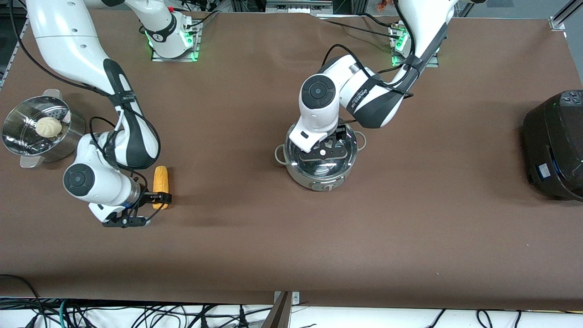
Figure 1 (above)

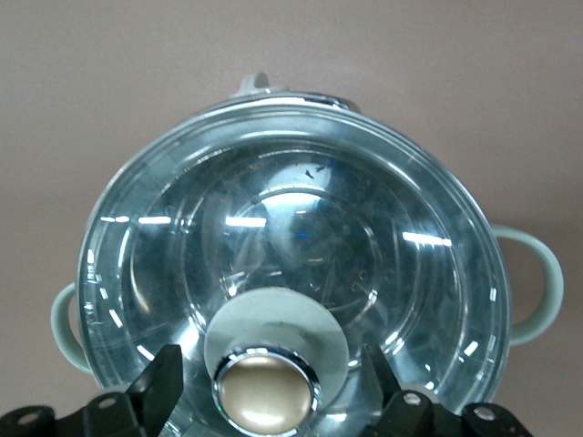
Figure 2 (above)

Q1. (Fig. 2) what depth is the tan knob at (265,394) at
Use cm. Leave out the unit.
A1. 14.3

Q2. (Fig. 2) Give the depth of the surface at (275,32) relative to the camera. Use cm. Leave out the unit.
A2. 28.9

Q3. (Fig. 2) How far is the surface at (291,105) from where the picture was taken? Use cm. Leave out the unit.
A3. 17.1

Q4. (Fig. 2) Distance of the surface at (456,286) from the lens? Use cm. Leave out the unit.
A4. 20.1

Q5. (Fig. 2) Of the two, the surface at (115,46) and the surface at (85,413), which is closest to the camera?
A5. surface at (85,413)

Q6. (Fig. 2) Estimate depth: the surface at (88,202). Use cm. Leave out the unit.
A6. 33.8

